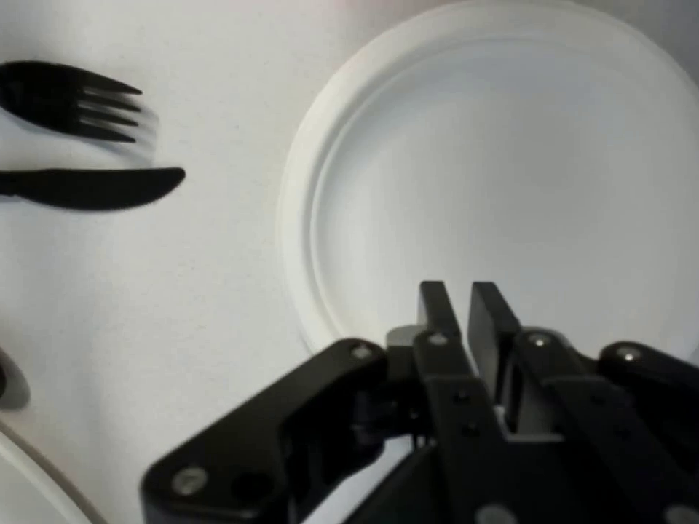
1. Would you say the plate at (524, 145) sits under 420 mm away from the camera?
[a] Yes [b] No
a
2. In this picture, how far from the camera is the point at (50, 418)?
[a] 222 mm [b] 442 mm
a
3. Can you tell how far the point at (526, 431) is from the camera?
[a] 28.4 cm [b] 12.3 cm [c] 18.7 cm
b
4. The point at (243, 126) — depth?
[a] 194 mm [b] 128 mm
a
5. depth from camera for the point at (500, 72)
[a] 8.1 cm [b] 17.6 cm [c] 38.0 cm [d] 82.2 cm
b
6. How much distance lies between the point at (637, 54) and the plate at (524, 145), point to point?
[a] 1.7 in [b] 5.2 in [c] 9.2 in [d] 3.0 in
a
